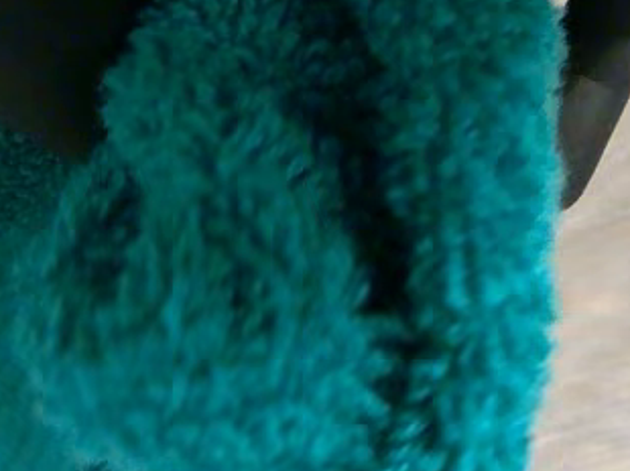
How far does point (628,193) lie from the point of view of this shot? [cm] A rough figure will do.
59 cm
How far from the camera would you say point (574,358) is? [cm] A rough figure will do.
59 cm
quick q: point (568,333) under 20 cm from the cam? Write 1 for yes and 0 for no.
0
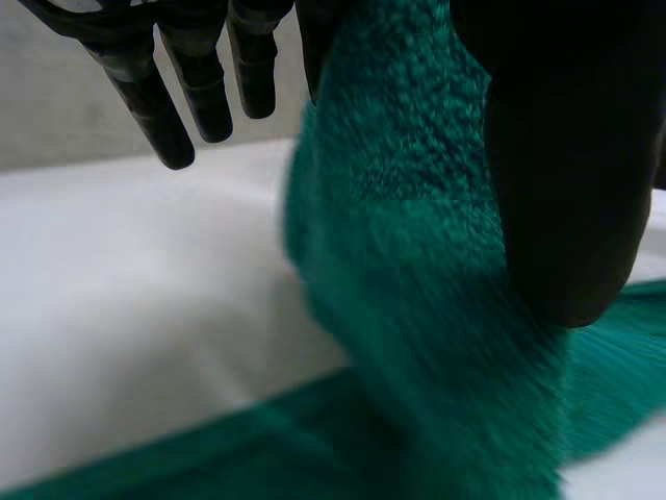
How far does point (6,158) lie from the point of view of this shot? [cm] A rough figure will do.
56 cm
How far from the camera would you say point (78,133) is? [cm] A rough figure will do.
61 cm
quick q: point (219,183) under 110 cm from the cam? Write 1 for yes and 0 for no.
1
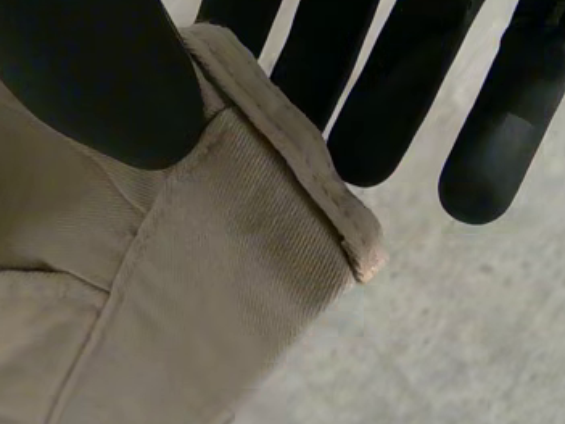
How far does point (535,384) lie from the point of view of this shot? [cm] A rough figure will do.
67 cm
How far from the camera would you say point (454,295) is? [cm] A rough figure will do.
68 cm
quick q: point (427,160) under 30 cm from the cam? Write 1 for yes and 0 for no.
0
